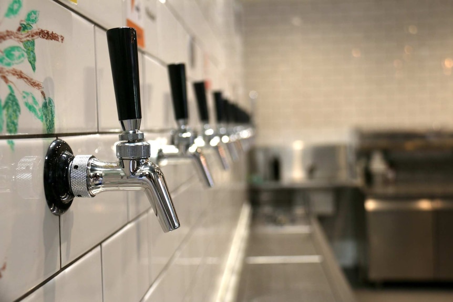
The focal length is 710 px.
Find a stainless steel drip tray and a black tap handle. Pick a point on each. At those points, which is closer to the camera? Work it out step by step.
Stainless steel drip tray: at (280, 242), depth ≈ 256.3 cm
Black tap handle: at (124, 71), depth ≈ 59.8 cm
Compare the depths: 59.8 < 256.3
Closer to the camera: black tap handle
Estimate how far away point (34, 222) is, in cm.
58.6
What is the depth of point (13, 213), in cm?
55.7
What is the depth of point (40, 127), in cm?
60.0
